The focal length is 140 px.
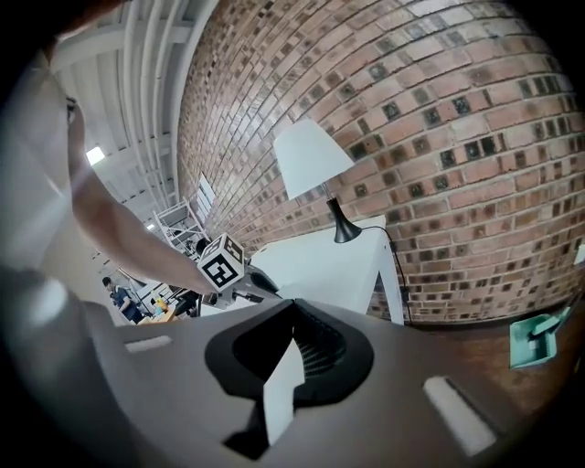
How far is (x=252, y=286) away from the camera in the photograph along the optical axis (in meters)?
0.272

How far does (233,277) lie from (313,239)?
413mm

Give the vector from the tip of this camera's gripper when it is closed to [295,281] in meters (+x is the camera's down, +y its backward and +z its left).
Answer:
(0.084, -0.259, -0.012)

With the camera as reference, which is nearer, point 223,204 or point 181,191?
point 223,204

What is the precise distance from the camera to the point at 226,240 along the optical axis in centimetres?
24.9

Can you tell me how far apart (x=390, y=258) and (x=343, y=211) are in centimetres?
25.4

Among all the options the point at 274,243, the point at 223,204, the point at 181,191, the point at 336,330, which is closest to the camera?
the point at 336,330

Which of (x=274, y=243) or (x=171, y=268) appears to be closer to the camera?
(x=171, y=268)

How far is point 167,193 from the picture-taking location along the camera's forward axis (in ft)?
8.533

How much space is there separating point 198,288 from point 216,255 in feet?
0.314

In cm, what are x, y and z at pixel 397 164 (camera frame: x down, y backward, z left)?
(-20.1, -32.5, -30.3)

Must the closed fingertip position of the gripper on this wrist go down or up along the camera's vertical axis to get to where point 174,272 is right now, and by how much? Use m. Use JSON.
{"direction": "down", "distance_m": 0.024}

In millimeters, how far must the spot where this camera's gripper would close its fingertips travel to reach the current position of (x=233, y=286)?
178

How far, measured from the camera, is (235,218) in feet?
3.846

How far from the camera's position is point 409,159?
29.6 cm

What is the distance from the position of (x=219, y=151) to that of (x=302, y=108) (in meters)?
0.695

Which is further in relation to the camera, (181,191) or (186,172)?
(181,191)

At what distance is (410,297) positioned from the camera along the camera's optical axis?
499 millimetres

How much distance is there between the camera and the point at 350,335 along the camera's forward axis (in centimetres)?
5.6

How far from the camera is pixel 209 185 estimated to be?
1179mm

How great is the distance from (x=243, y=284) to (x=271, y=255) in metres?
0.445

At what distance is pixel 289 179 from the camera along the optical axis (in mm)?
363

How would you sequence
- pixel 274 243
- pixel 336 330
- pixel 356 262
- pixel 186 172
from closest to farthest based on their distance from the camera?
pixel 336 330
pixel 356 262
pixel 274 243
pixel 186 172

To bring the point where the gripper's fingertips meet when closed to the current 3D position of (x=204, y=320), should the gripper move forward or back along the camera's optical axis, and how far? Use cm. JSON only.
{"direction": "back", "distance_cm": 4.5}

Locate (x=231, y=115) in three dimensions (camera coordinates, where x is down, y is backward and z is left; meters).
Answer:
(-0.643, -0.584, 0.342)

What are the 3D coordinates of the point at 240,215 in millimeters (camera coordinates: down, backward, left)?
(-139, -1068, 430)

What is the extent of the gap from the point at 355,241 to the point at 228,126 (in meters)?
0.897
